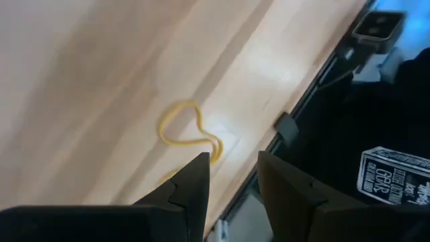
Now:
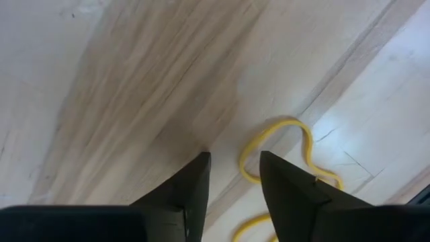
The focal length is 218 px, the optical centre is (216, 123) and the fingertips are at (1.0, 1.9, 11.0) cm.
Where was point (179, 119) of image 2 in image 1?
[119, 102]
